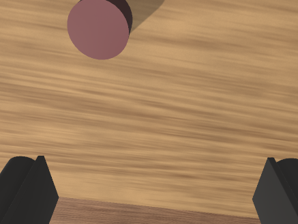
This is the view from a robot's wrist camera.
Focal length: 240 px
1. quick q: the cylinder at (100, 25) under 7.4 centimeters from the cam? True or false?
False.
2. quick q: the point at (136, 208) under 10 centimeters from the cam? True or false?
False.
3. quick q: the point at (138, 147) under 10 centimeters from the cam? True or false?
False.
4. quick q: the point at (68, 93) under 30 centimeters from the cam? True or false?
True.
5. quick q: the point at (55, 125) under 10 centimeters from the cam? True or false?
False.
